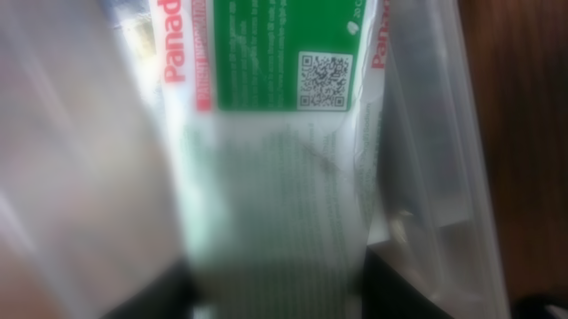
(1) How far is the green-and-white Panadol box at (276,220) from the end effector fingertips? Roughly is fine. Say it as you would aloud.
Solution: three centimetres
